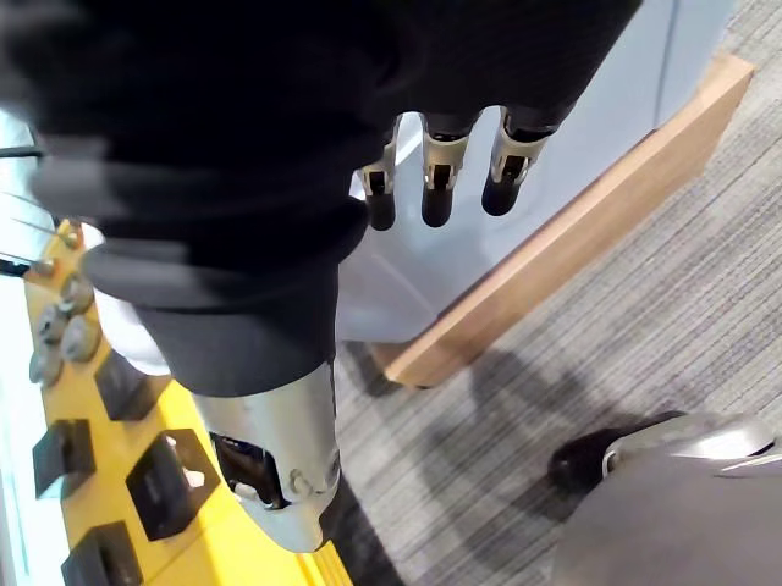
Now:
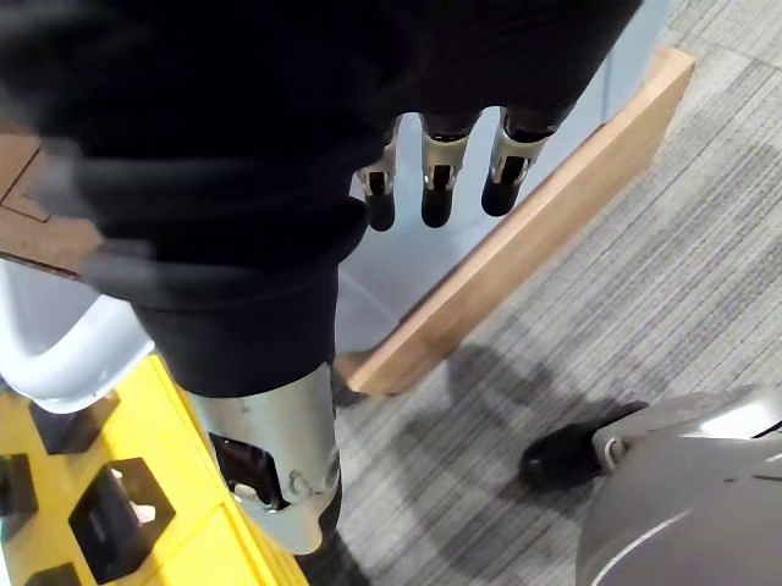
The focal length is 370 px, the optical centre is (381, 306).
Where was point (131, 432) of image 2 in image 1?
[183, 406]
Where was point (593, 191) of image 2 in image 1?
[640, 196]
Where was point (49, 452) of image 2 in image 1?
[110, 417]
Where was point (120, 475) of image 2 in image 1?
[174, 442]
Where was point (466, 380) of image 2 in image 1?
[499, 377]
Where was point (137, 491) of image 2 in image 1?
[188, 458]
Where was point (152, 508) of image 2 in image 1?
[201, 474]
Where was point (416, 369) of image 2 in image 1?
[449, 364]
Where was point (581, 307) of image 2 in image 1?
[621, 312]
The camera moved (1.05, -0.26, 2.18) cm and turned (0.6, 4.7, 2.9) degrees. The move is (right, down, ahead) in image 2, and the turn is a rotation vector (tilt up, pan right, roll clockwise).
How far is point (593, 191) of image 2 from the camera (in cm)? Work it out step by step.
Same point in image 1: (640, 196)
Lens distortion: small
Corrected for the turn = (640, 196) rotated by (-0.6, -4.7, -2.9) degrees = (591, 194)
Shift in y = 194 - 191 = 3 px, too small to triangulate
Depth ≈ 45.6 cm
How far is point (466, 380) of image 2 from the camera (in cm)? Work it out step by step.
Same point in image 1: (499, 377)
Lens distortion: small
Corrected for the turn = (499, 377) rotated by (-0.6, -4.7, -2.9) degrees = (470, 374)
Shift in y = 374 - 380 = -6 px, too small to triangulate
Depth ≈ 57.8 cm
